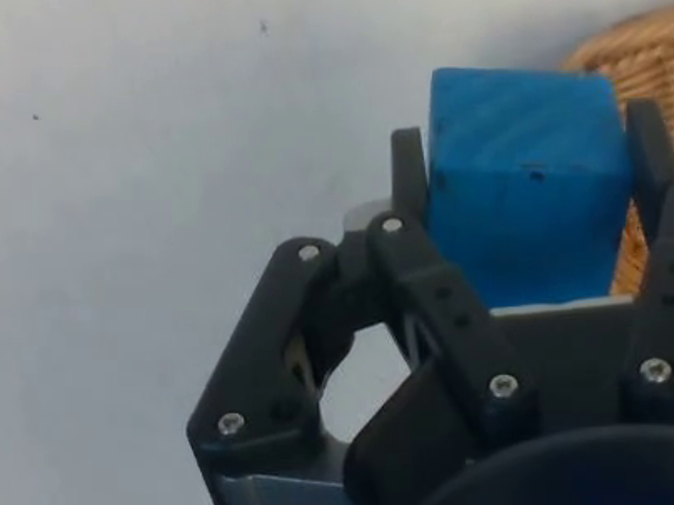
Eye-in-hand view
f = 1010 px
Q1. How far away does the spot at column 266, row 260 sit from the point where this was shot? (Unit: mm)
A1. It's about 514 millimetres away.

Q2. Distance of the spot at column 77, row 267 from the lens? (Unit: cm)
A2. That's 52 centimetres.

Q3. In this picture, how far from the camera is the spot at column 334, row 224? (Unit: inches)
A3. The depth is 20 inches.

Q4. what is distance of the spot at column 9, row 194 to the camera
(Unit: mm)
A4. Around 496 millimetres.

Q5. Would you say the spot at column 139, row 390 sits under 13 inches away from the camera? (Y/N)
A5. N

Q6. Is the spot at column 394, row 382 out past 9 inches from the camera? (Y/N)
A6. Y

